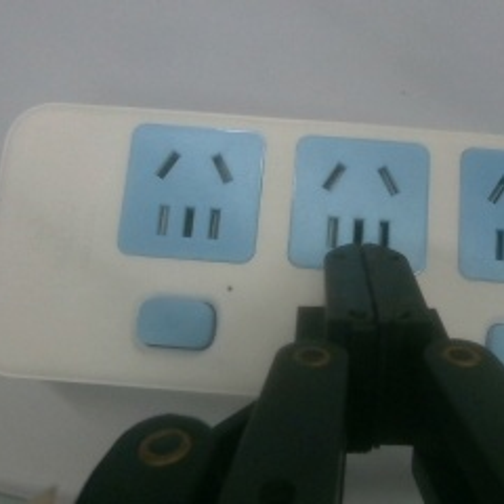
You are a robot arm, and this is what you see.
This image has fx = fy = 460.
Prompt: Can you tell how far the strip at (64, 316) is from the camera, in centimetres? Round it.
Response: 10 centimetres from the camera.

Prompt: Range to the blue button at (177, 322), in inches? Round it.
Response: The depth is 4 inches.

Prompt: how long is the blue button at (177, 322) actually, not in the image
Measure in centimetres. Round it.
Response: About 2 centimetres, I think.

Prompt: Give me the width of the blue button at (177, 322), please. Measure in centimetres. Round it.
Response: 1 centimetre

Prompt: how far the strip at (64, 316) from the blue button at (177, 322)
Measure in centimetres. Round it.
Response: Approximately 3 centimetres.

